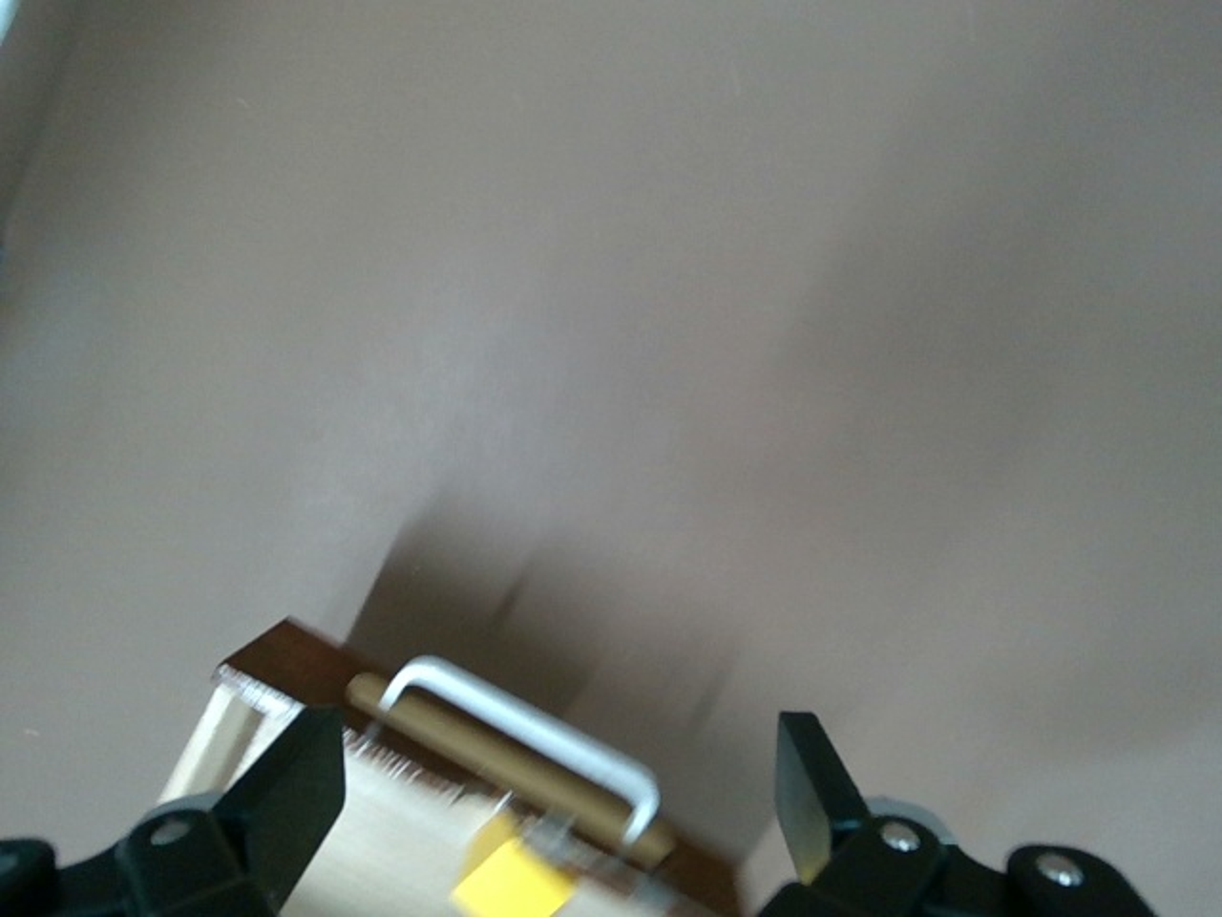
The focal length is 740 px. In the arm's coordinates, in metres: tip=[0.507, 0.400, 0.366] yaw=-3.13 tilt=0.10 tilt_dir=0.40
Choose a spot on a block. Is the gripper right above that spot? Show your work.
Block: pixel (510, 883)
Where the gripper would land: (644, 464)
Error right in the picture ≈ -0.071 m
Error up in the picture ≈ -0.218 m
Picture right, in the arm's axes = (cos(yaw), sin(yaw)) = (cos(-3.13), sin(-3.13)) = (-1.000, -0.012)
Picture up, in the arm's axes = (-sin(yaw), cos(yaw)) = (0.012, -1.000)
Move = error right · picture right + error up · picture up = -0.071 · (-1.000, -0.012) + (-0.218) · (0.012, -1.000) = (0.068, 0.219) m
Goal = tip + move = (0.507, 0.400) + (0.068, 0.219) = (0.575, 0.619) m
Distance to move = √(0.068² + 0.219²) = 0.229 m
Lined up (within 0.02 m)? 0.229 ≥ 0.02, so no
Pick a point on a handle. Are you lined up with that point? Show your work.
Handle: pixel (526, 723)
Where the gripper would land: (644, 464)
Error right in the picture ≈ -0.060 m
Error up in the picture ≈ -0.124 m
Picture right, in the arm's axes = (cos(yaw), sin(yaw)) = (cos(-3.13), sin(-3.13)) = (-1.000, -0.012)
Picture up, in the arm's axes = (-sin(yaw), cos(yaw)) = (0.012, -1.000)
Move = error right · picture right + error up · picture up = -0.060 · (-1.000, -0.012) + (-0.124) · (0.012, -1.000) = (0.059, 0.125) m
Goal = tip + move = (0.507, 0.400) + (0.059, 0.125) = (0.566, 0.525) m
Distance to move = √(0.059² + 0.125²) = 0.138 m
Lined up (within 0.02 m)? 0.138 ≥ 0.02, so no
